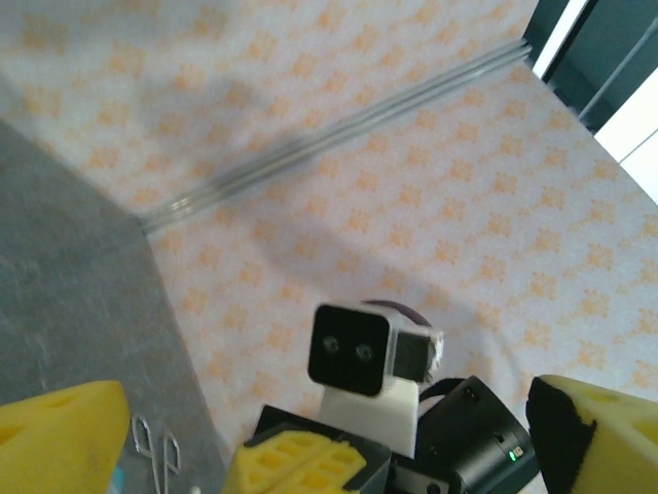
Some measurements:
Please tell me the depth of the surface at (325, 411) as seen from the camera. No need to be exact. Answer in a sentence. The distance between the camera and the surface at (325, 411) comes out to 21 centimeters.
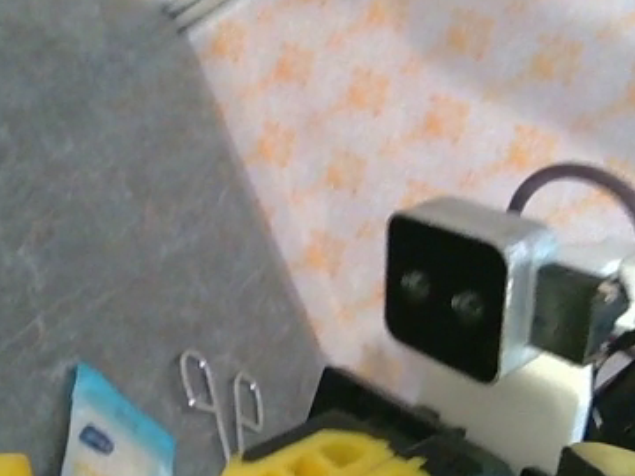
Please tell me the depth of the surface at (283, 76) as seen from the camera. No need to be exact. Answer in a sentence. The distance between the camera and the surface at (283, 76) comes out to 81 centimeters.
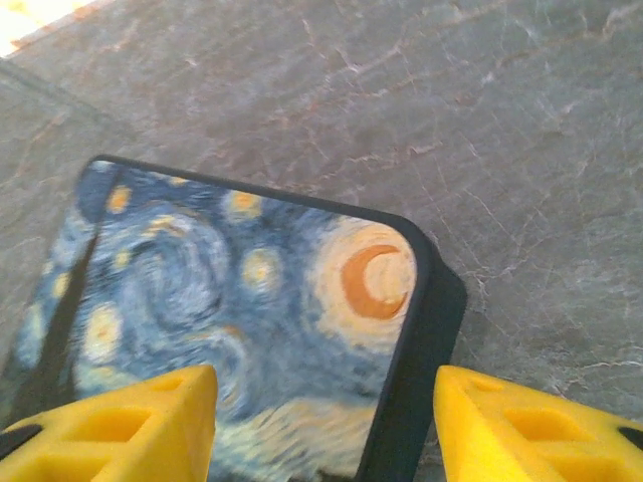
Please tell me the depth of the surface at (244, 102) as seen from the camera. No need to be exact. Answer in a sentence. The distance between the camera and the surface at (244, 102) comes out to 26 centimeters.
